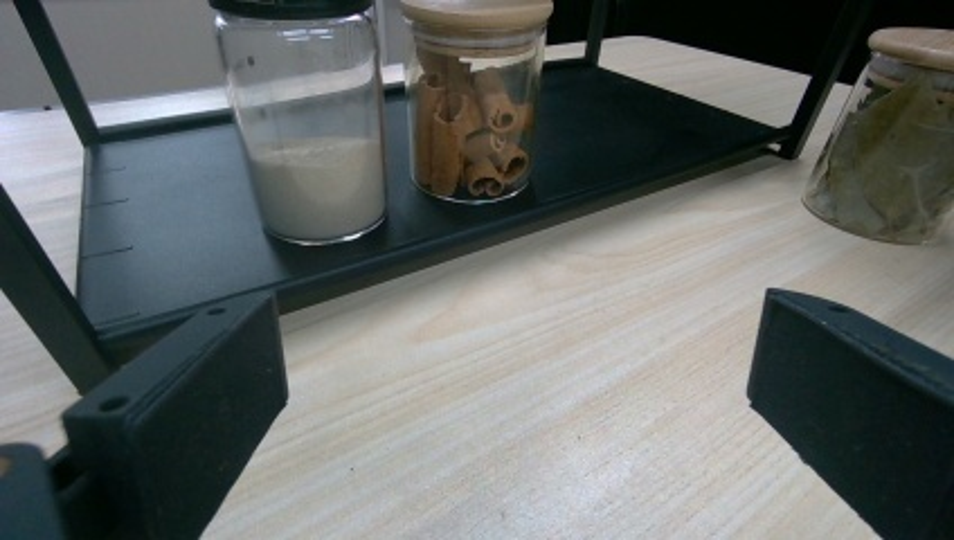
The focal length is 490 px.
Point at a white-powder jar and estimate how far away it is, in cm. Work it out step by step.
Location: (304, 120)
Endpoints: (237, 126), (380, 110)
Span in pixels = √((380 - 237)² + (126 - 110)²) = 144 px
True span ≈ 5.4 cm
Distance from the camera = focal length · true span / span in pixels = 490 · 5.4 / 144 = 18.4 cm
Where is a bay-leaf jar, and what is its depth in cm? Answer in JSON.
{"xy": [889, 140], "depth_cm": 22.8}
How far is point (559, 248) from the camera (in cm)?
22.9
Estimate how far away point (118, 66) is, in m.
1.41
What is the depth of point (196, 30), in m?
1.45
